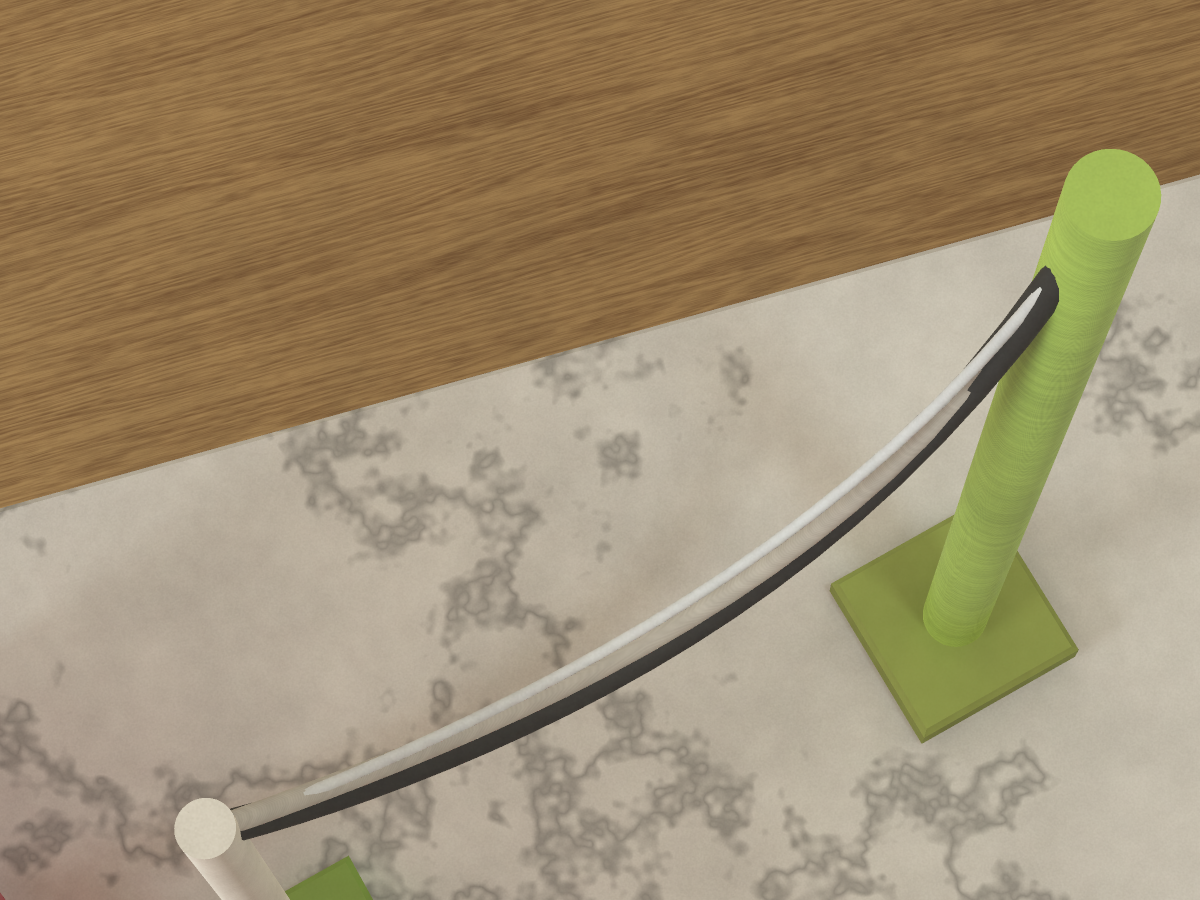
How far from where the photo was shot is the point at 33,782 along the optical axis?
1207 mm

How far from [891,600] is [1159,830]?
120 millimetres

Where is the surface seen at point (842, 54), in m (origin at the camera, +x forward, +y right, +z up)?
(2.135, 0.147, 0.240)

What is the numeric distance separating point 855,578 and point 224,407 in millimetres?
929

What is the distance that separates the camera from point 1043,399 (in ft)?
3.00

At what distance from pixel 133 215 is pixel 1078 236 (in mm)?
1374

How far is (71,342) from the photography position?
6.864ft

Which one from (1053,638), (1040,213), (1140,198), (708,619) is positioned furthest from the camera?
(1040,213)

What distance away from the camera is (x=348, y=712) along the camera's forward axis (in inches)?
47.71

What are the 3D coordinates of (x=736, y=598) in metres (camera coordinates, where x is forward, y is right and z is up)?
(0.964, 0.037, -0.041)

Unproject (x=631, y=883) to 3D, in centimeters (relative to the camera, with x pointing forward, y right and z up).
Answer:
(119.5, 1.1, -14.7)

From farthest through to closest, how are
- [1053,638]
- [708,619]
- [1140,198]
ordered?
[1053,638]
[708,619]
[1140,198]

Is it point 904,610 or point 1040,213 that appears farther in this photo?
point 1040,213

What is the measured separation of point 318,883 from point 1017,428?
34.8 centimetres

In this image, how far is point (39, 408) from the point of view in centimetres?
208.1

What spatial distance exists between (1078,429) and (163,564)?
323 millimetres

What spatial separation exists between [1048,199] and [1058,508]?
35.55 inches

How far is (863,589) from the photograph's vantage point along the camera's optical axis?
1.21m

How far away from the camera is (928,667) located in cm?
119.8

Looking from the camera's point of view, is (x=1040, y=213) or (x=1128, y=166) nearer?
(x=1128, y=166)

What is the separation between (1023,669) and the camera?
1.20m

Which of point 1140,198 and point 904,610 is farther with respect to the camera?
point 904,610

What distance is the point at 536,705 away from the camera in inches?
37.61
